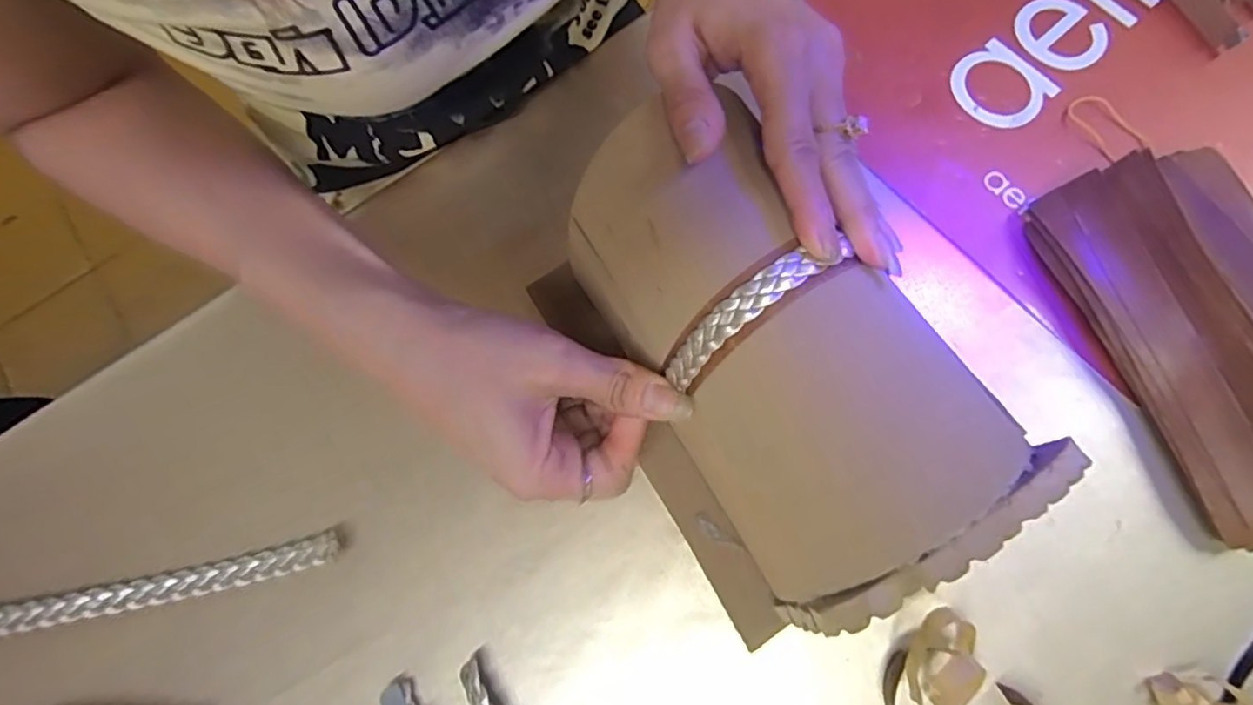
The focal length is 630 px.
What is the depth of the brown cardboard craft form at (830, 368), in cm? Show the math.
Endpoints: (634, 114), (929, 555)
True size ≈ 22.0 cm
Apparent size = √((929 − 634)² + (555 − 114)²) = 531 px
Depth = focal length × true size / apparent size = 630 × 22.0 / 531 = 26.1 cm
